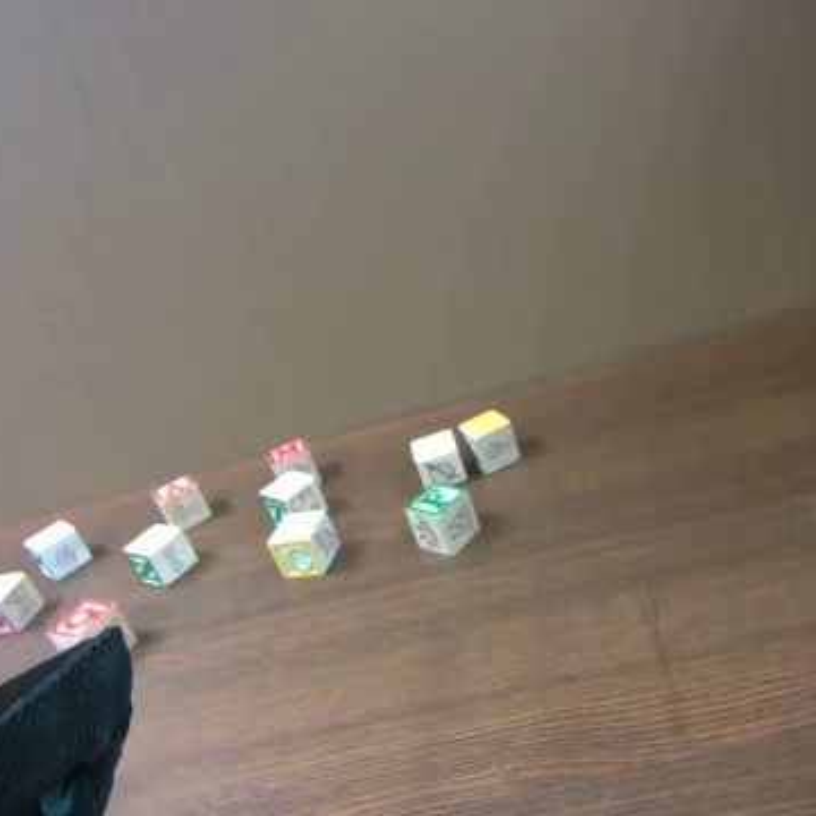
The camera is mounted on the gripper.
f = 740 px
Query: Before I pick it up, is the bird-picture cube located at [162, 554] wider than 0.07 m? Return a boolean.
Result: false
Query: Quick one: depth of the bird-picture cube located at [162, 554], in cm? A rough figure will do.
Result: About 49 cm.
